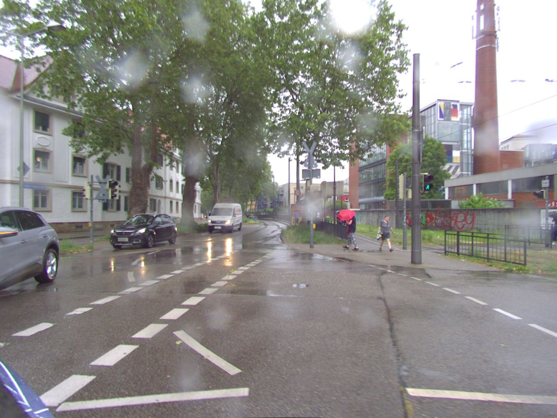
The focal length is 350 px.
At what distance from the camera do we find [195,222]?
30247mm

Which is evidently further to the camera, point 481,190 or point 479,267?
point 481,190

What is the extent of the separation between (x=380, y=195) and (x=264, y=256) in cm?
5217

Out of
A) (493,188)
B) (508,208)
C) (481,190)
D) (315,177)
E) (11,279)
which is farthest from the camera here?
(493,188)

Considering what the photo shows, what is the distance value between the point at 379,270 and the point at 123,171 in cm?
3035

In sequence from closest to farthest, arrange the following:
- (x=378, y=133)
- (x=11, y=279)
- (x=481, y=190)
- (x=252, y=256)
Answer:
(x=11, y=279) → (x=252, y=256) → (x=378, y=133) → (x=481, y=190)

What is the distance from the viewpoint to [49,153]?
28.2m

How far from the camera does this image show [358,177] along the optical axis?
70.9m

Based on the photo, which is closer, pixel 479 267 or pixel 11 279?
pixel 11 279

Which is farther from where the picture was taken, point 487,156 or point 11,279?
point 487,156

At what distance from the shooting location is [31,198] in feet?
88.2

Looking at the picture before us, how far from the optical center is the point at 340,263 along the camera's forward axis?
12107 mm

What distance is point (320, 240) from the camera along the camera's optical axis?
736 inches

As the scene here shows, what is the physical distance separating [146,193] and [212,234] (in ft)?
27.9

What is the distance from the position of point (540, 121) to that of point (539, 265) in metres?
9.93

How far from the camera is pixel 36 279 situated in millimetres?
7532

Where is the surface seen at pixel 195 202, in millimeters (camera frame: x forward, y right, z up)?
(30435, -7244, 514)

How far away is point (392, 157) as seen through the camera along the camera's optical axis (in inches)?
1974

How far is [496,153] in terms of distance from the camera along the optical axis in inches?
2024

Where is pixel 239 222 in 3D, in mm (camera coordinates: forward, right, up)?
(32517, -3637, -1217)

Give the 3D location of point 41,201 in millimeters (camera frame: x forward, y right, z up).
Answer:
(27844, -18602, 570)

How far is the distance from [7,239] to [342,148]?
14409mm

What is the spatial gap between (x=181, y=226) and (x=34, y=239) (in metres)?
22.1
